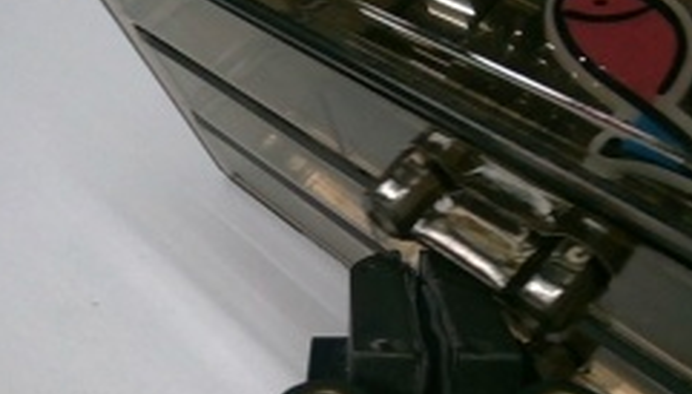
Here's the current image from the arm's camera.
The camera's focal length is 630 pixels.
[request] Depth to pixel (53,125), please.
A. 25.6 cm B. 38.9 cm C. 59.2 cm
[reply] A
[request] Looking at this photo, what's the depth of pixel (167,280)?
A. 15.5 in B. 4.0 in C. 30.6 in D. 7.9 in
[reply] D
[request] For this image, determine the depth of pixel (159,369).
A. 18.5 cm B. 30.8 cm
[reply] A
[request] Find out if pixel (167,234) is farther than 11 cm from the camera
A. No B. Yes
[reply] B
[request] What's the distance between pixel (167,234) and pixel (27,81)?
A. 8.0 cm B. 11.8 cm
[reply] B
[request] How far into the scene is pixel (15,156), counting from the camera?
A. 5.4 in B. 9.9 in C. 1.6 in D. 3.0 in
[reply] B
